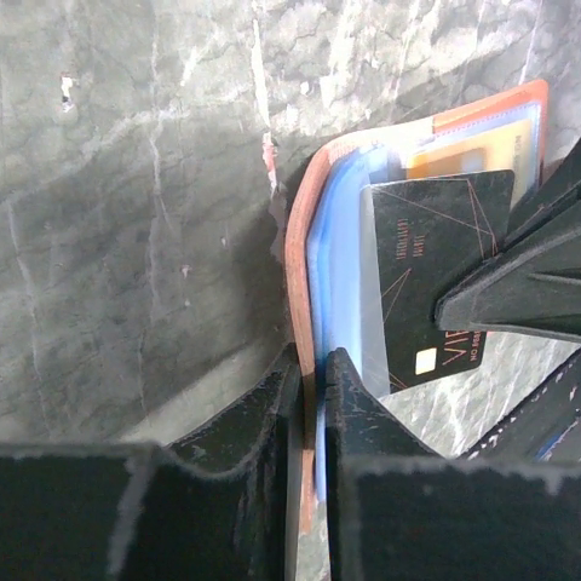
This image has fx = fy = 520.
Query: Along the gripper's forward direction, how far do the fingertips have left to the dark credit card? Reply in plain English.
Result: It's 0.047 m.
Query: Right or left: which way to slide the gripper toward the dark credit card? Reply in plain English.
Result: Right, as far as I can tell.
